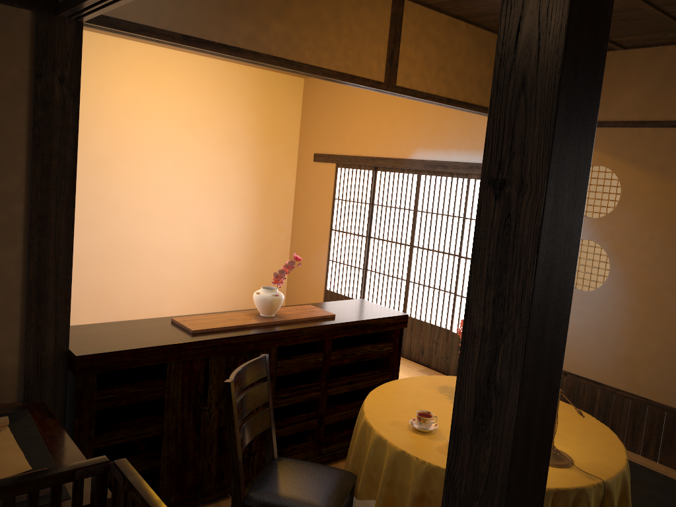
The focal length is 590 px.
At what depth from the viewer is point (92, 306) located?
6.27 metres

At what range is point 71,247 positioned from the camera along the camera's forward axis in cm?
265

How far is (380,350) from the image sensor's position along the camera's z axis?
12.9 feet

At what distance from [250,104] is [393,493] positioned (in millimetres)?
5454

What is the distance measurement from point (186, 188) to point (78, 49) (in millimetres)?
4275

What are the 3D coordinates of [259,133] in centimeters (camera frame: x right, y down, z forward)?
(-98, -128, 728)

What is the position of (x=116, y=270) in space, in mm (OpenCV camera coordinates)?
(-2415, 375, 6380)

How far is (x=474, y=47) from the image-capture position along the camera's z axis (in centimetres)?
425

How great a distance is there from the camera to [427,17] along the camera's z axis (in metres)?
3.90

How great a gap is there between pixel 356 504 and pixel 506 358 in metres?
2.94

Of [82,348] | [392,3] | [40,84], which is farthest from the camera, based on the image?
[392,3]

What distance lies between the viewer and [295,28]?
10.7 feet

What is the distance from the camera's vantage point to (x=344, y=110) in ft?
23.0

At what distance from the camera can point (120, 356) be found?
2.76m

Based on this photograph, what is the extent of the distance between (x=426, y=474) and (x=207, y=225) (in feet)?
16.5

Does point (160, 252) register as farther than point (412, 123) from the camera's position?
Yes

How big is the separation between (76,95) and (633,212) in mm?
3903

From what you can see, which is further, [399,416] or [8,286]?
[399,416]

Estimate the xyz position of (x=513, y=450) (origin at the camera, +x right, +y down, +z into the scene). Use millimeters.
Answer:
(240, 292, 798)

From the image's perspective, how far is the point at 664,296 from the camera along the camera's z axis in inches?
168

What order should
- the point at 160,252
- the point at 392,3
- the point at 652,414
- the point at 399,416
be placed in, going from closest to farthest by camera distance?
the point at 399,416 → the point at 392,3 → the point at 652,414 → the point at 160,252

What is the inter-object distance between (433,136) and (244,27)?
324cm

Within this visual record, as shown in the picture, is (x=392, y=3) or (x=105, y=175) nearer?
(x=392, y=3)
